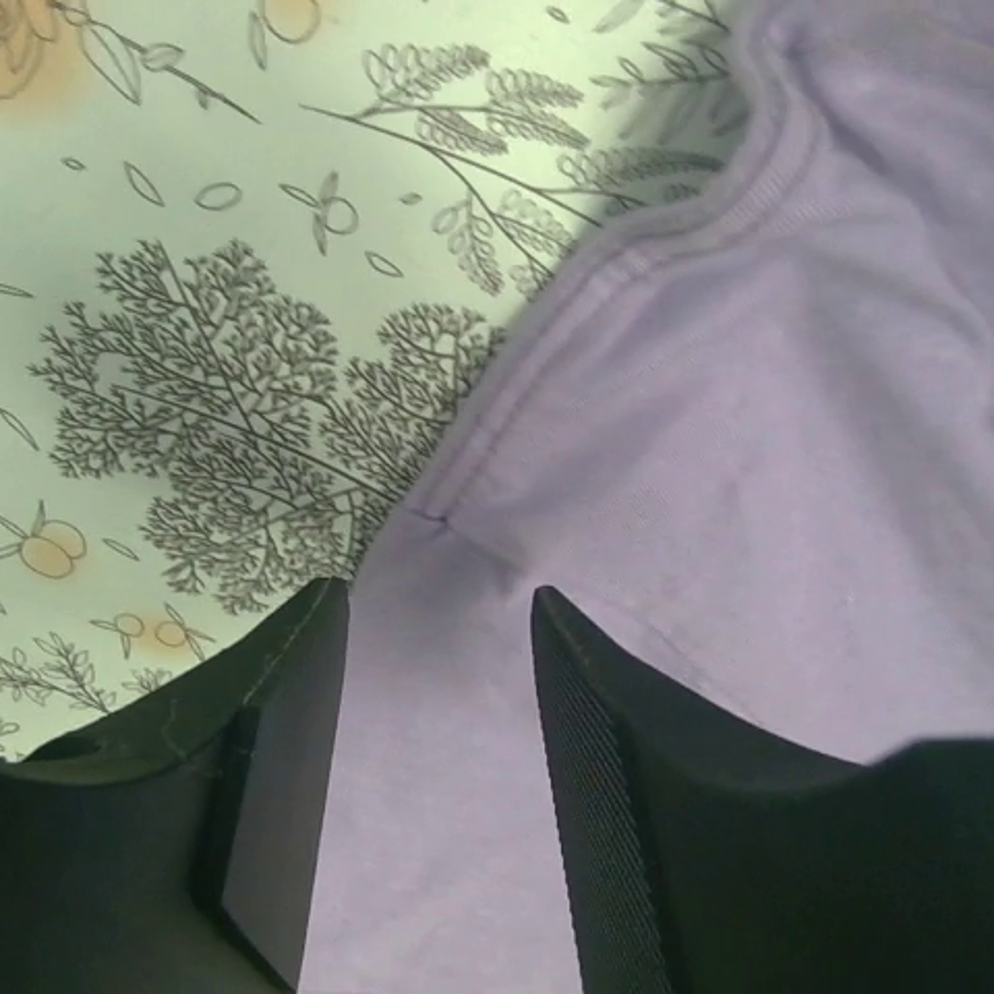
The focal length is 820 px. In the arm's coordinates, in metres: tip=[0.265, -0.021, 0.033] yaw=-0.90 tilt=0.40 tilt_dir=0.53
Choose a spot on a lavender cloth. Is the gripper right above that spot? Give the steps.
Lavender cloth: at (798, 429)
Going straight down, the gripper lands at: (427, 547)
Offset right in the image: about 0.072 m
Offset up in the image: about 0.025 m
Image right, in the arm's axes = (cos(yaw), sin(yaw)) = (cos(-0.90), sin(-0.90)) = (0.622, -0.783)
Image up, in the arm's axes = (-sin(yaw), cos(yaw)) = (0.783, 0.622)
Move = offset right * image right + offset up * image up = 0.072 * (0.622, -0.783) + 0.025 * (0.783, 0.622) = (0.064, -0.041) m
New position = tip + move = (0.265, -0.021) + (0.064, -0.041) = (0.329, -0.062) m
Length of the move = sqrt(0.064^2 + (-0.041)^2) = 0.076 m
Lined up (within 0.02 m)? 0.076 >= 0.02, so no
